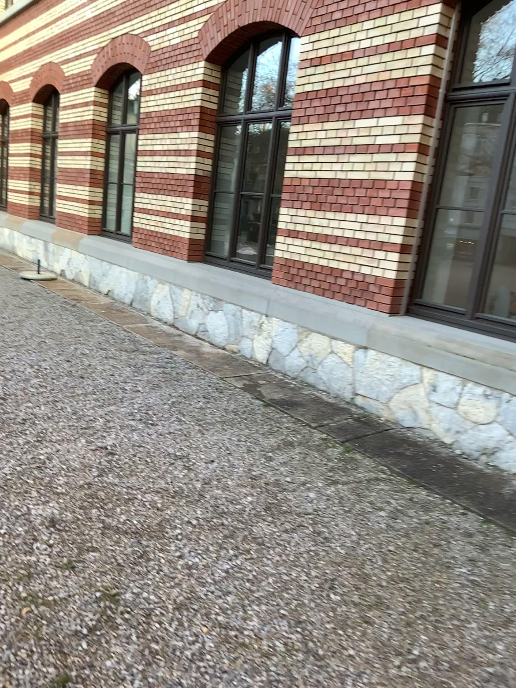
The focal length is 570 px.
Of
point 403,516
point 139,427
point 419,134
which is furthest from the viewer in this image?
point 419,134

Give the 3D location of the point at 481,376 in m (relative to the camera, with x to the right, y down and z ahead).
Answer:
(1.57, 0.28, 4.00)

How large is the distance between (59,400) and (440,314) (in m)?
3.04

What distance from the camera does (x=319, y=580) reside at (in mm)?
2520

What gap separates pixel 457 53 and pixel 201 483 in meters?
3.69

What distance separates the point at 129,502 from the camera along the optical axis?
2.97 m

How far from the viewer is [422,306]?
15.7 feet

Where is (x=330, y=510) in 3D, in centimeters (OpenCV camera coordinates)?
(40, 96, 314)

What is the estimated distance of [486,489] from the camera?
11.6 feet

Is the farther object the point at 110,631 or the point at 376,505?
the point at 376,505

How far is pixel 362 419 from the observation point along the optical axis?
454cm

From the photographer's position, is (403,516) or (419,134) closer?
(403,516)

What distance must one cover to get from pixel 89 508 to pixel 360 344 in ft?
9.00

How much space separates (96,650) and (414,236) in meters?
3.69

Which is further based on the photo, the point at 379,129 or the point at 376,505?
the point at 379,129

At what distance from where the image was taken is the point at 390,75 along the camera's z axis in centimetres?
457

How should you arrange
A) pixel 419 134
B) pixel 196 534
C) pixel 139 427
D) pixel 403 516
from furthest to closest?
1. pixel 419 134
2. pixel 139 427
3. pixel 403 516
4. pixel 196 534

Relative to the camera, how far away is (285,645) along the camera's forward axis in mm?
2131

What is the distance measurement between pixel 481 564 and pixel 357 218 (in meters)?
3.01

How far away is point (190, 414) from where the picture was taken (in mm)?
4312

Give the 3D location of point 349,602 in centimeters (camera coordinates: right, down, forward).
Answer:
(39, 112, 241)

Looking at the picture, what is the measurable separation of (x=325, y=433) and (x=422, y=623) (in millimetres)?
1971

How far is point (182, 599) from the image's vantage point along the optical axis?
2295 millimetres
